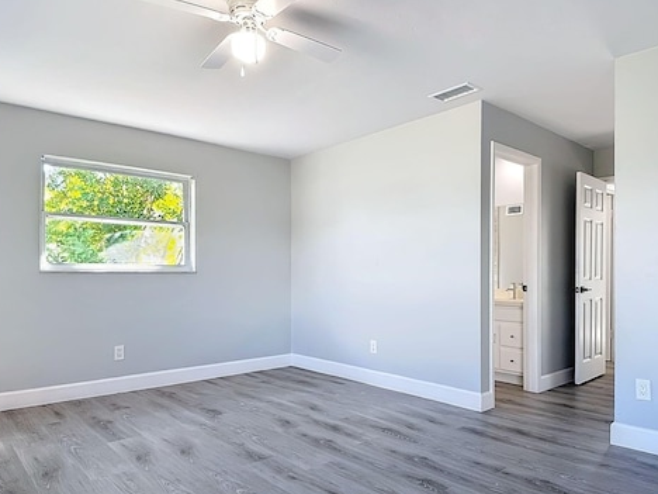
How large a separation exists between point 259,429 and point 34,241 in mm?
2464

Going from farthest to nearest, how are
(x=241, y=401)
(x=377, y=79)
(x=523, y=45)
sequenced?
(x=241, y=401) → (x=377, y=79) → (x=523, y=45)

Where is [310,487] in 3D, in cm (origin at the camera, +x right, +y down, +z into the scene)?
(-10, 122, 239)

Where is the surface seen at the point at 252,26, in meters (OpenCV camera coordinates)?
(-0.37, -1.07, 2.40)

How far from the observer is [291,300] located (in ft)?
18.7

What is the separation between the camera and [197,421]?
11.5 feet

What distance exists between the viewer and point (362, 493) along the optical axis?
7.62 ft

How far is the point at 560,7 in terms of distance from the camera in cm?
244

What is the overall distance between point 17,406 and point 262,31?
11.4 ft

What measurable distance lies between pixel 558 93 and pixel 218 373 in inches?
159

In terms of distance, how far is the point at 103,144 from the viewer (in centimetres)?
445

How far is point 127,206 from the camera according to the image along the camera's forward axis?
4595mm

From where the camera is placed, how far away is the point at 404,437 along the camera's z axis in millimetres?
3133

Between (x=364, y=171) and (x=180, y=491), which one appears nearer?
(x=180, y=491)

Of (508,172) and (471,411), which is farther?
(508,172)

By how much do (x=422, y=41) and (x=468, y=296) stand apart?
1955mm

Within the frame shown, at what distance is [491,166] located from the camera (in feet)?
12.9

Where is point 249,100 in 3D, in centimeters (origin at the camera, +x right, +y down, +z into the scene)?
(-61, -113, 380)

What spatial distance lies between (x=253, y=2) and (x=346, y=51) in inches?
31.8

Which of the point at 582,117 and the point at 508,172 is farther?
the point at 508,172

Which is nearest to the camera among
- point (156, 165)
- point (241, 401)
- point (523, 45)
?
point (523, 45)

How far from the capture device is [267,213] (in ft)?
18.3

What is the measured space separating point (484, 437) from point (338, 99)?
2663mm
